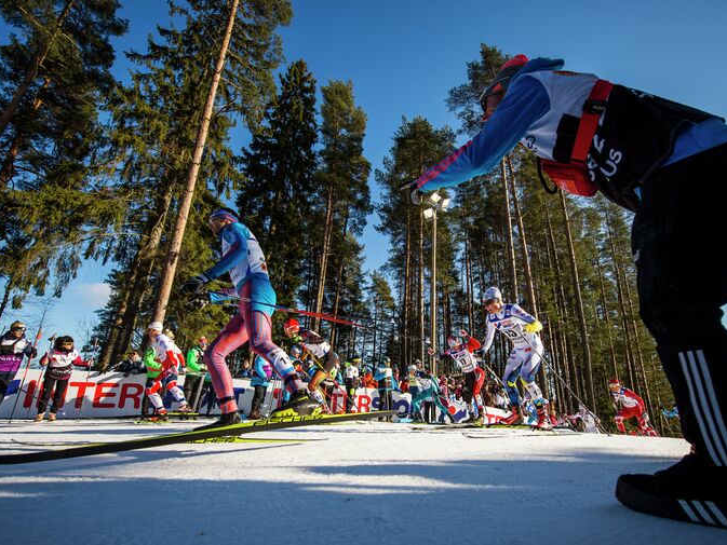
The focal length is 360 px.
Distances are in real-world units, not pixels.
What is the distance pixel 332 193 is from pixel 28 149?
1434 centimetres

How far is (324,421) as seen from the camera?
3.45 m

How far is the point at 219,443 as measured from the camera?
11.1 feet

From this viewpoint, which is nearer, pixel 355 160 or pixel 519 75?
pixel 519 75

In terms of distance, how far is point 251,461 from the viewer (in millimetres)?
2322

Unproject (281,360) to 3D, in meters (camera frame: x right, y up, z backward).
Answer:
(-0.80, -0.87, -3.61)

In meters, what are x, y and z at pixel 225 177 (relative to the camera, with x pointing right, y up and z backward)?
(-5.14, 3.54, -13.79)

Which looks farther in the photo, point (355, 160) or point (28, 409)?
point (355, 160)

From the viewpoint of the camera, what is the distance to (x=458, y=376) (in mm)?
16904

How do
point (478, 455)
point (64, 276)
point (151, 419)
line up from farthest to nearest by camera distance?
point (64, 276) → point (151, 419) → point (478, 455)

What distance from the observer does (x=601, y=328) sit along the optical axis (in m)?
24.9

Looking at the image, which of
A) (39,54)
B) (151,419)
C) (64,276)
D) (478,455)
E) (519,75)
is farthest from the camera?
(39,54)

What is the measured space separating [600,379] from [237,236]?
32888 millimetres

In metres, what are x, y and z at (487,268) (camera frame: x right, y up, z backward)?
(10.82, 0.37, -31.28)

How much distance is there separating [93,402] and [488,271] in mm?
28377

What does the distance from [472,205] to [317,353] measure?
21093 millimetres

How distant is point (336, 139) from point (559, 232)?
1656cm

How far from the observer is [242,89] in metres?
12.5

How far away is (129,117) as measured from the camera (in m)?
12.9

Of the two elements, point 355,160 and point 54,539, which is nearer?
point 54,539

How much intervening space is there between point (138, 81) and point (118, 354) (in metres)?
9.41

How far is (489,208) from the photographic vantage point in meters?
25.9

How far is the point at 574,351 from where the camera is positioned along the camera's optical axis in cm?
2766
